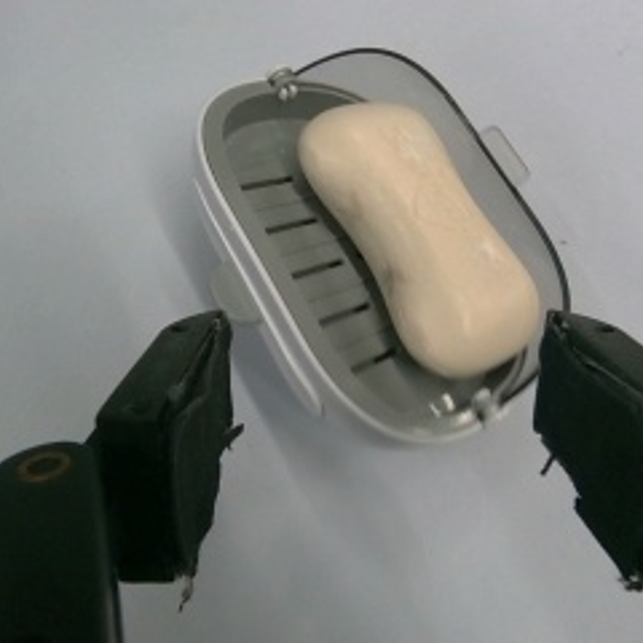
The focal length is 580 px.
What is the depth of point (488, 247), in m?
0.169
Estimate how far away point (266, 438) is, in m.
0.202
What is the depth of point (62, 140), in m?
0.229
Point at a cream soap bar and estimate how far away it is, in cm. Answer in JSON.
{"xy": [448, 274], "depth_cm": 16.3}
